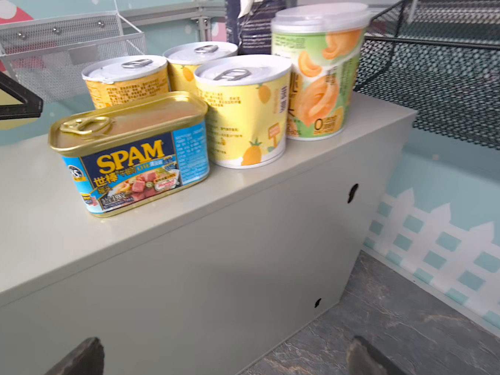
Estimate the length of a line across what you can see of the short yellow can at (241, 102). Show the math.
True size ~ 9.2 cm
Edge pixels: (241, 55), (243, 168)
Apparent size = sqrt((243 - 241)**2 + (168 - 55)**2) = 113 px
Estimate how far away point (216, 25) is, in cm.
70.3
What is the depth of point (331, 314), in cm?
47.4
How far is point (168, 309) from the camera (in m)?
0.22
